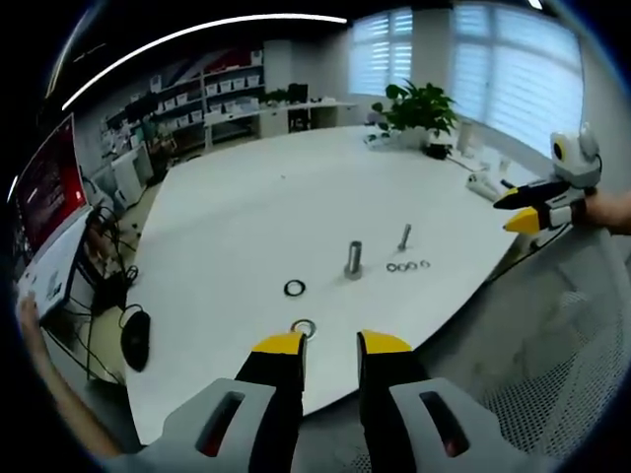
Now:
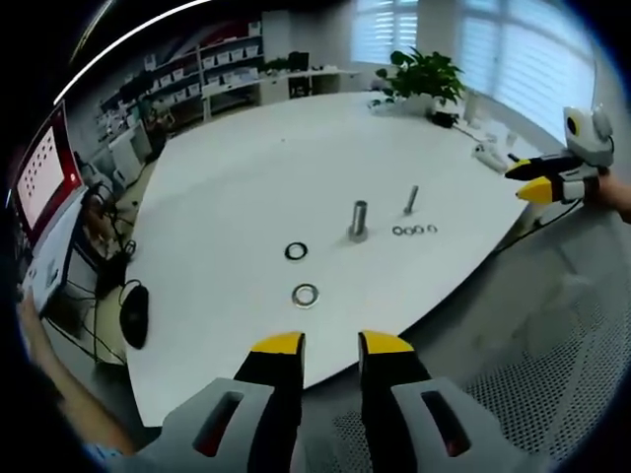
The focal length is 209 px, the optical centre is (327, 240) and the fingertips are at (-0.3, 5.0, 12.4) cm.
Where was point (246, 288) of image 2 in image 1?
[247, 321]
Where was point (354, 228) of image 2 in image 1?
[350, 266]
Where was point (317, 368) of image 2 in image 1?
[317, 396]
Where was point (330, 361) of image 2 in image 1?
[330, 390]
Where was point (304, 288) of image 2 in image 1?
[302, 324]
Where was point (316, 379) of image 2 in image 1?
[316, 406]
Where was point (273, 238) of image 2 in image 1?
[272, 275]
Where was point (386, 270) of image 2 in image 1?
[381, 306]
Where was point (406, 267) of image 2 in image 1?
[400, 302]
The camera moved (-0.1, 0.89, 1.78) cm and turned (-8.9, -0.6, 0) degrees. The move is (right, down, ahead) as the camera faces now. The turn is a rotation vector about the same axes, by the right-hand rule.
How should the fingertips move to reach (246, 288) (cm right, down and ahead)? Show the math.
Same point in image 1: (247, 321)
Lens distortion: too large to triangulate
Depth by eye: about 27.8 cm
Right of the camera: about -11.6 cm
Down from the camera: about 6.9 cm
From the fingertips = (right, down, depth) - fingertips = (-11.6, 6.9, 27.8) - (-0.3, 5.0, 12.4) = (-11.3, 1.9, 15.4) cm
Between the fingers? no
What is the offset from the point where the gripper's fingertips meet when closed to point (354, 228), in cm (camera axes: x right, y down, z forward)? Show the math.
Same point in image 1: (350, 266)
Lens distortion: small
Without the rotation = (350, 266) rotated by (8.9, 0.6, 0) degrees = (352, 233)
Disparity in y = 233 - 228 = 5 px, too small to triangulate
Depth by eye: about 31.7 cm
Right of the camera = (x - centre x) * depth / focal length = (354 - 327) * 31.7 / 209 = 4.1 cm
Down from the camera = (y - centre y) * depth / focal length = (228 - 240) * 31.7 / 209 = -1.8 cm
From the fingertips = (right, down, depth) - fingertips = (4.1, -1.8, 31.7) - (-0.3, 5.0, 12.4) = (4.4, -6.8, 19.3) cm
Between the fingers? no
